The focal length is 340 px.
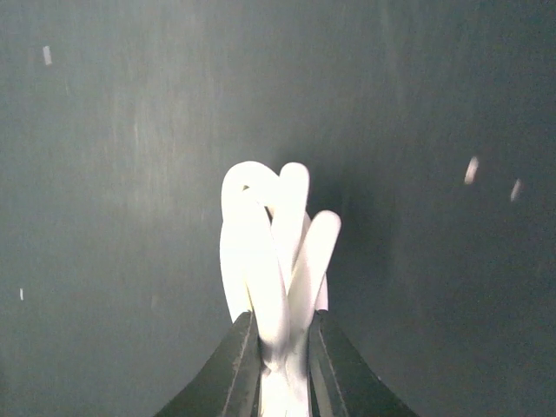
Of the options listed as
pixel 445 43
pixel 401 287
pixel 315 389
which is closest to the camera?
pixel 315 389

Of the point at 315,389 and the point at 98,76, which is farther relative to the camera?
the point at 98,76

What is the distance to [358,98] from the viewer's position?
0.119 metres

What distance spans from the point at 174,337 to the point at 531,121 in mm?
165

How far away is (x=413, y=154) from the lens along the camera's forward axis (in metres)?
0.122

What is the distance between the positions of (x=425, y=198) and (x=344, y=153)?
34mm

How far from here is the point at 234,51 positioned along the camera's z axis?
0.120 meters

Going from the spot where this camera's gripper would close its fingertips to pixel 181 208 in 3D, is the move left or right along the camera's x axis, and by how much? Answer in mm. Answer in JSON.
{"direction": "left", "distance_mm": 41}

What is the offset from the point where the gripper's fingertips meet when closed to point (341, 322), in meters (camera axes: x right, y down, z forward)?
(0.025, 0.014, 0.046)

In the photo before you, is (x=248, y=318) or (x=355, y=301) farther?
(x=355, y=301)

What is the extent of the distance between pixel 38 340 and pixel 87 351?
25mm

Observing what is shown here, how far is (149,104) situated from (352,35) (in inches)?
3.05

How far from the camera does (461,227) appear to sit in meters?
0.126

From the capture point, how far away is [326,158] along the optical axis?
126 millimetres

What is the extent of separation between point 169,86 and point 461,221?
12.0 cm

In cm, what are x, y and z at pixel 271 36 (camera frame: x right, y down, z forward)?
(-0.1, -6.0, 11.8)

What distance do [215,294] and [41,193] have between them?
8.6 centimetres

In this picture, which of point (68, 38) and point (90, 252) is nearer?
point (68, 38)

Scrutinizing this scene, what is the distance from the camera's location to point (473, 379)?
142 millimetres

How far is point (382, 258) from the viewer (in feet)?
0.436

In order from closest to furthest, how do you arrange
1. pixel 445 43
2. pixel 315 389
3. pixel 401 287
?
pixel 315 389 < pixel 445 43 < pixel 401 287

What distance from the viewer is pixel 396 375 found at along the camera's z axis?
14.5 cm

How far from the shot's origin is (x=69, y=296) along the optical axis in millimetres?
155

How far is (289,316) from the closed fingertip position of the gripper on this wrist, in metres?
0.008

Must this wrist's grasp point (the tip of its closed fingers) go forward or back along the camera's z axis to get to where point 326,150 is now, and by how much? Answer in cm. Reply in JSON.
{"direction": "forward", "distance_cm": 3.0}

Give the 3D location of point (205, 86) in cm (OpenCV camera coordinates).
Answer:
(-2.5, -4.5, 12.5)

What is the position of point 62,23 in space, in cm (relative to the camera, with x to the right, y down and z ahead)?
(-7.9, -6.9, 12.5)
